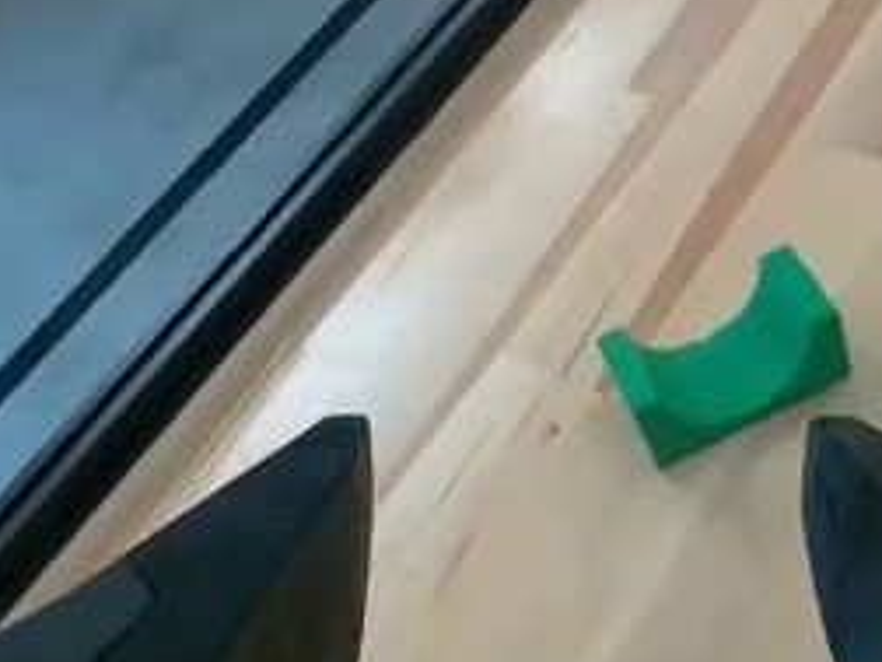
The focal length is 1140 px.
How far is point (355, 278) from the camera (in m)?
0.407
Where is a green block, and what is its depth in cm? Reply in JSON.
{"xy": [712, 387], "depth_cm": 31.3}
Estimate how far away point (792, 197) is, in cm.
36.0
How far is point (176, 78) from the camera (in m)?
2.219
